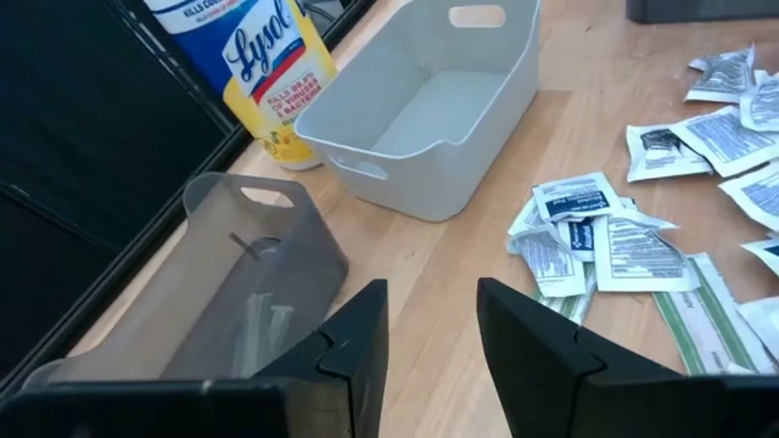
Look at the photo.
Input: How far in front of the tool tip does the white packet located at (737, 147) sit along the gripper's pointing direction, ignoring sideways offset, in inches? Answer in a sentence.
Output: Looking down the gripper's axis, the fingertips are behind the white packet located at (737, 147) by 5.9 in.
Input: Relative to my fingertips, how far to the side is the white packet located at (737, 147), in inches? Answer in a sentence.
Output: The left/right gap between the gripper fingers and the white packet located at (737, 147) measures 8.1 in right.
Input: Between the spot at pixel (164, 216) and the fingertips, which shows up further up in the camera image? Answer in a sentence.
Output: The spot at pixel (164, 216) is further up in the camera image.
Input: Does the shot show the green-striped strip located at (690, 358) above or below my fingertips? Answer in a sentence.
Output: The green-striped strip located at (690, 358) appears below the fingertips in the shot.
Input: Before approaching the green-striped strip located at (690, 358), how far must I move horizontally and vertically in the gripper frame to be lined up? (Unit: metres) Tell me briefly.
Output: You'd move 0.140 m right and 0.076 m down.
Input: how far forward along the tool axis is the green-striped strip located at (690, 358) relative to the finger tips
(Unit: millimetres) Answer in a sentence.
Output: The axial distance from the jaws to the green-striped strip located at (690, 358) is 65 mm.
